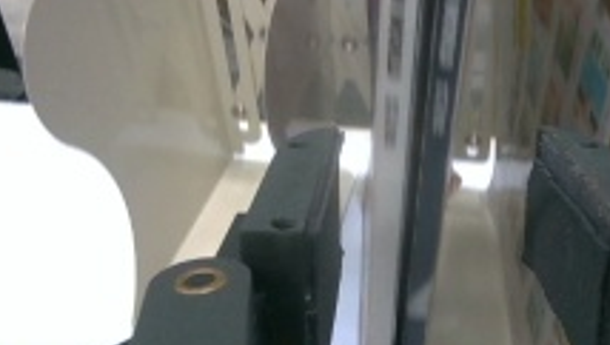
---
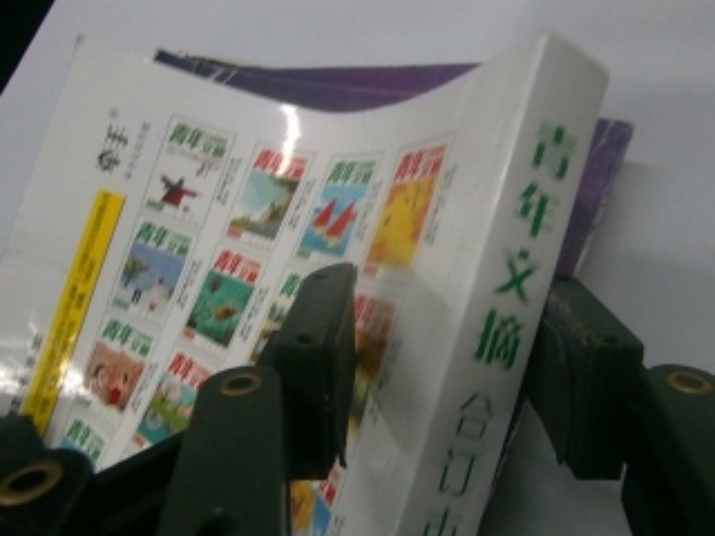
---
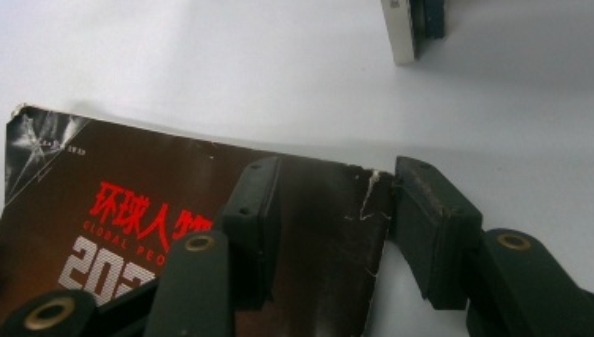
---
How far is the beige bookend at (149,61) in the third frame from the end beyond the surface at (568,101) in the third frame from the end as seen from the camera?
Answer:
4.3 inches.
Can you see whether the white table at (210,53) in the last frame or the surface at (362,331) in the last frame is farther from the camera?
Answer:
The white table at (210,53) in the last frame.
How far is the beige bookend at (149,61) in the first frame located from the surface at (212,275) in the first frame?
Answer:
10.0 inches.
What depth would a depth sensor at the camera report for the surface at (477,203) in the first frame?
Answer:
14.3 inches.
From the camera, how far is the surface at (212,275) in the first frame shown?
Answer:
2.8 inches.
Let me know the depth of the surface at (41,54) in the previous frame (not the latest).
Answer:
16.3 inches.
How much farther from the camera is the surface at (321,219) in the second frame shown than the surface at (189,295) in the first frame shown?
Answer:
3.1 inches.
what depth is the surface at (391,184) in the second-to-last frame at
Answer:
4.5 inches.
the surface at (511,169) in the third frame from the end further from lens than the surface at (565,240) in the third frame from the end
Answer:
Yes.
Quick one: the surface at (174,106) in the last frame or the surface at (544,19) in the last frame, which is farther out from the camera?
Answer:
The surface at (174,106) in the last frame.
